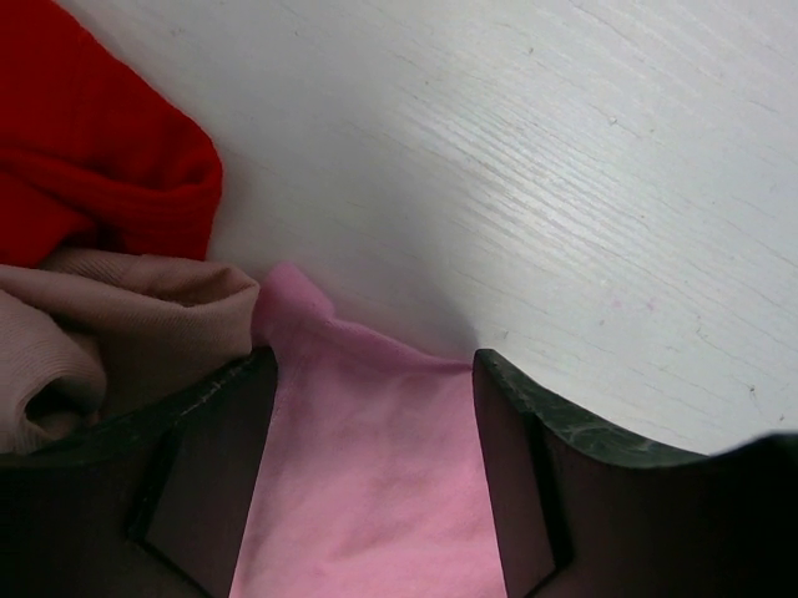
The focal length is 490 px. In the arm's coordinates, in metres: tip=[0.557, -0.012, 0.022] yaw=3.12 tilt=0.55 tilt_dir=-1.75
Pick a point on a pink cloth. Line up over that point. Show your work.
Pink cloth: at (372, 503)
Going straight down, the gripper lands at: (371, 352)
Gap right in the image ≈ 0.000 m
Gap up in the image ≈ -0.062 m
Image right, in the arm's axes = (cos(yaw), sin(yaw)) = (cos(3.12), sin(3.12)) = (-1.000, 0.022)
Image up, in the arm's axes = (-sin(yaw), cos(yaw)) = (-0.022, -1.000)
Move = gap right × image right + gap up × image up = 0.000 × (-1.000, 0.022) + (-0.062) × (-0.022, -1.000) = (0.001, 0.062) m
Goal = tip + move = (0.557, -0.012) + (0.001, 0.062) = (0.558, 0.050) m
Distance to move = √(0.001² + 0.062²) = 0.062 m
Already lined up (within 0.02 m)? 0.062 ≥ 0.02, so no
